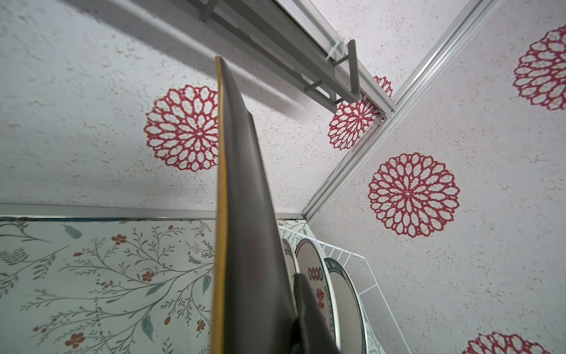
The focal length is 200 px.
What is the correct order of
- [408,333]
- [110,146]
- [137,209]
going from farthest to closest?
[408,333] → [137,209] → [110,146]

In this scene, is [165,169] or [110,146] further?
[165,169]

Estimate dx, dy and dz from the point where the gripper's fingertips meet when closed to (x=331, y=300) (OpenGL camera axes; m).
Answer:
(0.060, -0.088, -0.135)

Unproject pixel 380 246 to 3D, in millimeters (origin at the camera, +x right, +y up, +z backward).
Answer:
(283, -196, -564)

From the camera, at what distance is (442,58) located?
50.2 cm

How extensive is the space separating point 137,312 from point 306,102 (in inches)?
17.42

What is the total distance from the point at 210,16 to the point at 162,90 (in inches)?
6.57

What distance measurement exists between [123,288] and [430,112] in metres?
0.725

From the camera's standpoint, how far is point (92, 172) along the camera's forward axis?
1.072ft

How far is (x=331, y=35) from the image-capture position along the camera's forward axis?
1.067 feet

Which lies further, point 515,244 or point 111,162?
point 515,244

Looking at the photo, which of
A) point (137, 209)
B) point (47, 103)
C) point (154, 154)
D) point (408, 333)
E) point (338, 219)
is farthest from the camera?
point (338, 219)

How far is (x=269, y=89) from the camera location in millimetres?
378

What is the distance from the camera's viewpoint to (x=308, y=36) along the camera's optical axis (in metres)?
0.316

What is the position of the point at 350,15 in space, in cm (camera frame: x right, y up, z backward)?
(12.4, 26.2, -35.3)

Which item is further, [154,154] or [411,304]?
[411,304]

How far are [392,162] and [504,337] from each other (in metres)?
0.390

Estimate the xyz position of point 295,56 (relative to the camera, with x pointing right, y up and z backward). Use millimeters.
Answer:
(16, 121, -221)

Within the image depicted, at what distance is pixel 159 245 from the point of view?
347mm

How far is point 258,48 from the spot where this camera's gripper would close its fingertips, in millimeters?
226

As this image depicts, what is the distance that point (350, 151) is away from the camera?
636mm

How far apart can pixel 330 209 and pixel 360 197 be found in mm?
112

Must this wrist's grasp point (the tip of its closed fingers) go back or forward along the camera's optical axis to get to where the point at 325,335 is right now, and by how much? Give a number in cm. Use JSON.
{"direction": "back", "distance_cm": 3.4}

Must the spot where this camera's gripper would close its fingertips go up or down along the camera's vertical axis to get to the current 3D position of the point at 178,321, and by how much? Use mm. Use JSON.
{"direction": "down", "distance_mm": 151}

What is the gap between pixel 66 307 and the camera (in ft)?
0.773

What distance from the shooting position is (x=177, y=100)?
0.319 metres

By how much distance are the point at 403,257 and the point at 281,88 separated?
0.500 meters
